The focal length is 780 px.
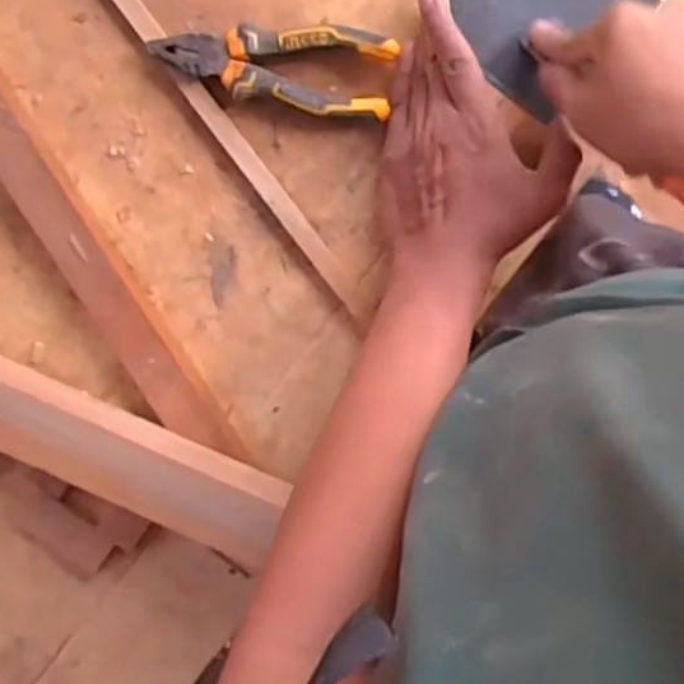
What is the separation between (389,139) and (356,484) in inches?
9.20

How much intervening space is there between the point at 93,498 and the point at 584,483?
38.3 cm

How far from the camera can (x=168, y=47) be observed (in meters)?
0.493

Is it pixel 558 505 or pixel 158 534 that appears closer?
pixel 558 505

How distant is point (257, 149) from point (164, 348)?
0.147 metres

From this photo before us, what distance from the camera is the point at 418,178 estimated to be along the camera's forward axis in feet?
1.556

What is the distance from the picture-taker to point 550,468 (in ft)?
0.936

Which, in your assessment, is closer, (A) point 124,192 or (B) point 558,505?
(B) point 558,505

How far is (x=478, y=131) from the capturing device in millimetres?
451

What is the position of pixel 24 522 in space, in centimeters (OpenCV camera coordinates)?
(-21.9, 12.4, 55.6)

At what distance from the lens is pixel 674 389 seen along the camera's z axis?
11.14 inches

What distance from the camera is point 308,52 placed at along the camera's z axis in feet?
1.621

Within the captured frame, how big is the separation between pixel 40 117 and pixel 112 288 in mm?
126

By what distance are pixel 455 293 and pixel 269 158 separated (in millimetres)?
159

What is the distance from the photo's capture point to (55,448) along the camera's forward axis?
538mm

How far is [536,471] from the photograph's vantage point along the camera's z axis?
11.41 inches

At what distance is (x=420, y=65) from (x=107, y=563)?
0.398m

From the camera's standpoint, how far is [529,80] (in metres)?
0.492

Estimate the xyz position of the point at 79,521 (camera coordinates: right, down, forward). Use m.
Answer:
(-0.181, 0.123, 0.554)

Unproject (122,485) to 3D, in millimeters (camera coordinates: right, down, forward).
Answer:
(-144, 94, 528)
